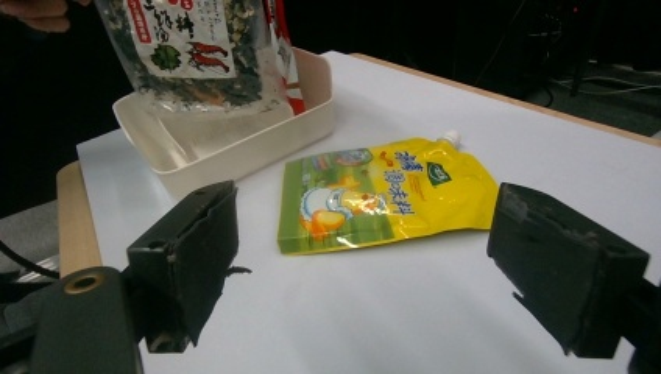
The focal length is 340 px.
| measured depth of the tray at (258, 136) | 0.370 meters. |
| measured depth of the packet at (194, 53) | 0.340 meters. |
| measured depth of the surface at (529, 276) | 0.077 meters. |
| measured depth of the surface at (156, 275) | 0.062 meters. |
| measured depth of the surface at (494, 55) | 1.418 meters. |
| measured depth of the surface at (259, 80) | 0.362 meters. |
